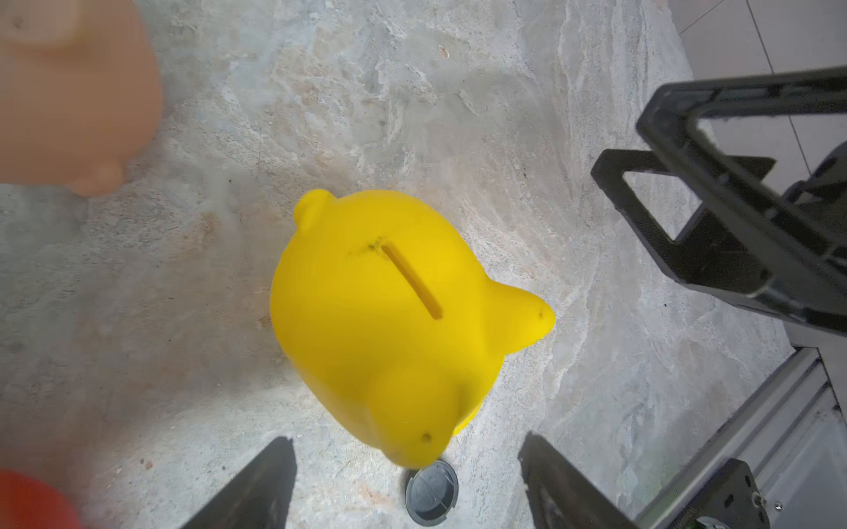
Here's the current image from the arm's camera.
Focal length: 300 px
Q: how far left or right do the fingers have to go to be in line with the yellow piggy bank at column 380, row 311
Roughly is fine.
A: 1 centimeter left
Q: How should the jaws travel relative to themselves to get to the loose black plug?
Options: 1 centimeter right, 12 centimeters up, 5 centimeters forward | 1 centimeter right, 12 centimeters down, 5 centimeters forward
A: 1 centimeter right, 12 centimeters down, 5 centimeters forward
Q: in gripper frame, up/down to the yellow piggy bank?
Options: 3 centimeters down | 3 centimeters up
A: 3 centimeters up
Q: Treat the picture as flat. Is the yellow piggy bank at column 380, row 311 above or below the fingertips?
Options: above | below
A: above
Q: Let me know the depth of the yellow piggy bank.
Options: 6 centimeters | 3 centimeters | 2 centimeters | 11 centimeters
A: 11 centimeters
